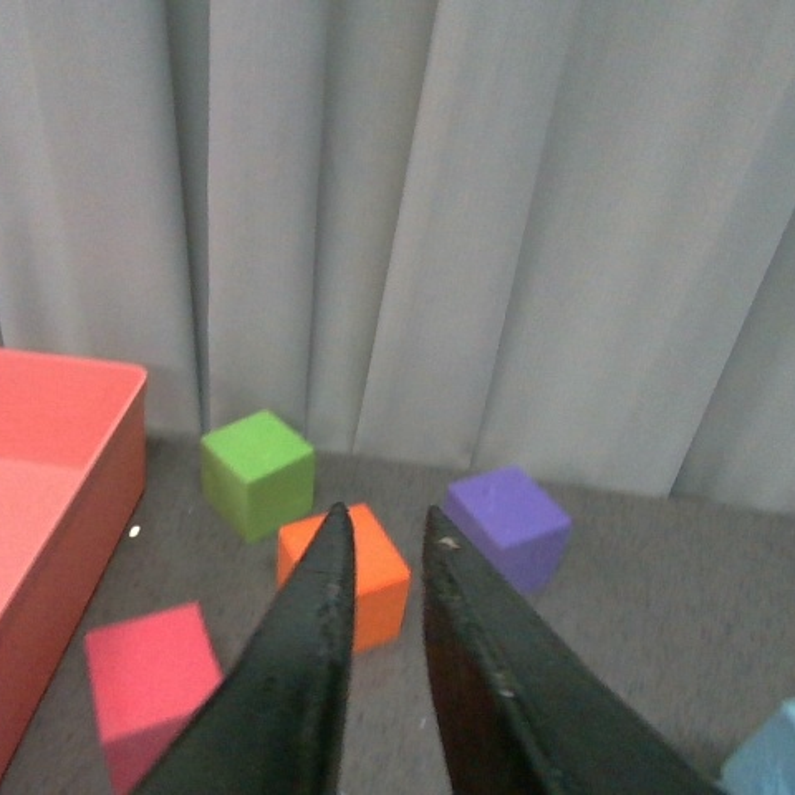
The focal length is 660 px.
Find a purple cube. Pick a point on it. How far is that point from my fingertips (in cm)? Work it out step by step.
Where the fingertips would meet: pixel (386, 527), depth ≈ 10.2 cm
Purple cube: pixel (515, 525), depth ≈ 42.0 cm
Ahead = object depth - fingertip depth = 42.0 - 10.2 = 31.8 cm
Right of the fingertips ≈ 11.5 cm
Down from the fingertips ≈ 5.7 cm
Distance = √(ahead² + right² + down²) = √(31.8² + 11.5² + 5.7²) = 34.3 cm
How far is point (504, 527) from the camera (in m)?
0.42
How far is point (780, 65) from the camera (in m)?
0.38
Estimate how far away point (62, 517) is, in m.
0.36
